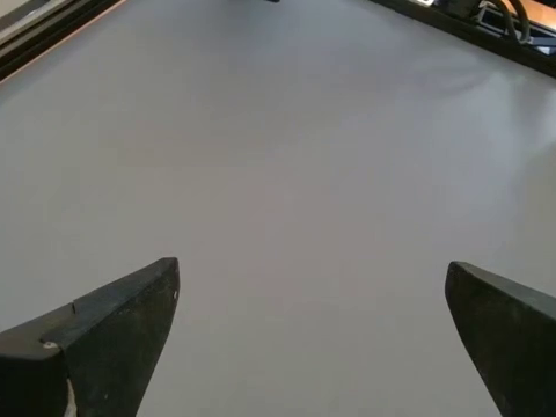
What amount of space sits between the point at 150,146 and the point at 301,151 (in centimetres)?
13.8

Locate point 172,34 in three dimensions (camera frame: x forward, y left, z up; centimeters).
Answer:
(41.3, 11.8, 19.3)

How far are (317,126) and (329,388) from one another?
0.238m

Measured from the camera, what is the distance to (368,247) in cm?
31.5

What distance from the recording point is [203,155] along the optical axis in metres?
0.335

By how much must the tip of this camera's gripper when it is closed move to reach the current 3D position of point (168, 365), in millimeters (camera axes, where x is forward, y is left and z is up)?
(134, 79, -83)

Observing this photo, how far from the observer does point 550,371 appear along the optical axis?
2.58 inches

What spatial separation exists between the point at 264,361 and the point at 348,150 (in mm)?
211

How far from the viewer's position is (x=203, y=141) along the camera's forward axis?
0.343 m

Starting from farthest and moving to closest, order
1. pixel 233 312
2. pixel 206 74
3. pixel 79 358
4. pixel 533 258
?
pixel 206 74 → pixel 533 258 → pixel 233 312 → pixel 79 358

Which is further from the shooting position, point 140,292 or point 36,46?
point 36,46

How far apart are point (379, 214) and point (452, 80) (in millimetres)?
229

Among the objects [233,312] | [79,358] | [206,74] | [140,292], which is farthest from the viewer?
[206,74]

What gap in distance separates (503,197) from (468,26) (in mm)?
253

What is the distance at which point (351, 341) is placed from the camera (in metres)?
0.272

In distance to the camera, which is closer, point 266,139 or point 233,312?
point 233,312

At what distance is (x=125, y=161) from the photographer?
318mm

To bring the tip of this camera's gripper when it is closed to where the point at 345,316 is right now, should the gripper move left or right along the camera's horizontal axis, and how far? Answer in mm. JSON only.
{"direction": "right", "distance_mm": 43}

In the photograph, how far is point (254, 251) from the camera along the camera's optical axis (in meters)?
0.295

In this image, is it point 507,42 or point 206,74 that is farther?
point 507,42

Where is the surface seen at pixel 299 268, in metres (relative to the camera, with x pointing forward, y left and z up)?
(0.295, -0.017, -0.047)

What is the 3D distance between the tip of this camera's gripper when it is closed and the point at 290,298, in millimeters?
178

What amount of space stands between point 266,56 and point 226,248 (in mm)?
239

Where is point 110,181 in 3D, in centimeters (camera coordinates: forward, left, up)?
(30.6, 13.9, 2.2)

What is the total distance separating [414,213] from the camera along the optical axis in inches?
13.40

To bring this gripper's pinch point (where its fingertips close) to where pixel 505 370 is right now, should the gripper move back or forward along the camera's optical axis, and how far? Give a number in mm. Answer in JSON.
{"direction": "back", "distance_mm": 33}

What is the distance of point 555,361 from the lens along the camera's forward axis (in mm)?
65
